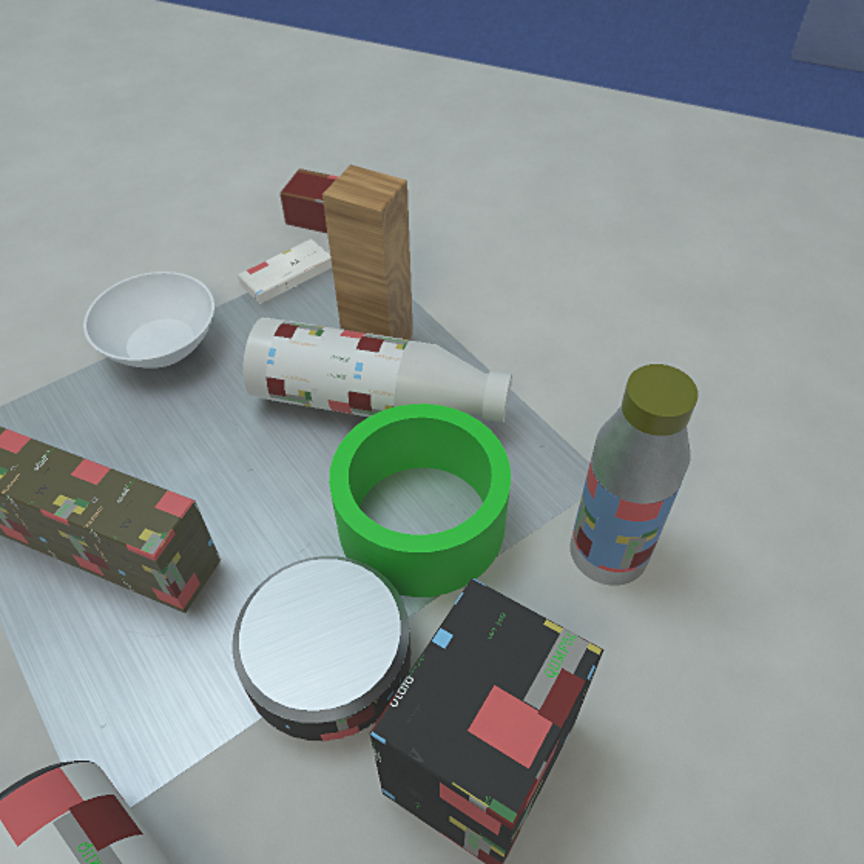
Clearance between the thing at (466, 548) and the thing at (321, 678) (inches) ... 0.2
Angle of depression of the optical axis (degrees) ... 52
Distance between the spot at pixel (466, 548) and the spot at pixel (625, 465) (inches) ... 3.7
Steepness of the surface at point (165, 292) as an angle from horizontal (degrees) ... 55
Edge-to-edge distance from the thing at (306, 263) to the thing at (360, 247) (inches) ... 2.4
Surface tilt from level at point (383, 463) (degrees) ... 90
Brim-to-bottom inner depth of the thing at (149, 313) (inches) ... 1.0
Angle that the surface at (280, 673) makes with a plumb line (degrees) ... 90
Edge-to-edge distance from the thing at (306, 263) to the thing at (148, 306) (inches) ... 1.4
